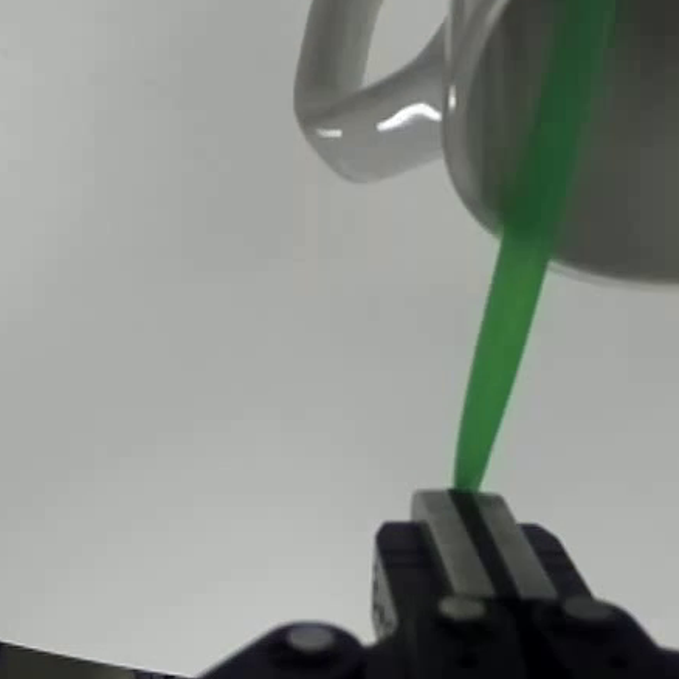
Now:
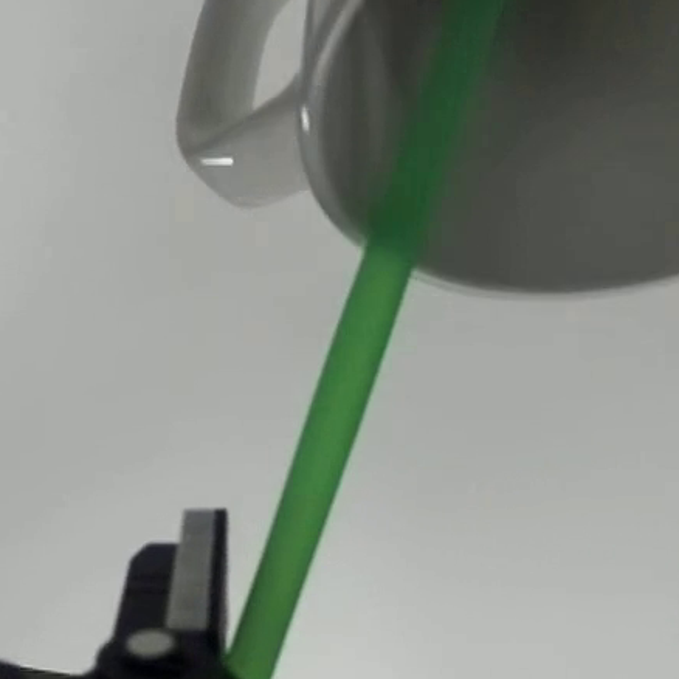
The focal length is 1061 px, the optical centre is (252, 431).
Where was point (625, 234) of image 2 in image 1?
out of view
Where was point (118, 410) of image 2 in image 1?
[156, 392]
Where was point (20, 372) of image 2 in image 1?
[62, 349]
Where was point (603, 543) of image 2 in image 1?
[629, 552]
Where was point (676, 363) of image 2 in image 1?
out of view
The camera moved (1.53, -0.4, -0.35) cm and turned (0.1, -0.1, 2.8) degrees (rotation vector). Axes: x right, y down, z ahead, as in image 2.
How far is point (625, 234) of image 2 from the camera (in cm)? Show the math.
In image 1: out of view, so can't triangulate
Depth by eye ≈ 17.0 cm
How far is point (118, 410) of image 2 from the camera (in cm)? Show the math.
In image 1: (156, 392)
Lens distortion: small
With the camera's turn undone = (156, 392) rotated by (-0.1, 0.1, -2.8) degrees = (156, 399)
Parallax in x = 156 − 118 = 38 px
Pixels from centre = 156 − 252 = -96 px
Depth = (focal length × move right − pixels from centre × move ahead) / parallax = (1061 × 1.53 − (-96) × (-0.35)) / 38 = (1623.33 − 33.6) / 38 = 1589.73 / 38 = 41.8 cm
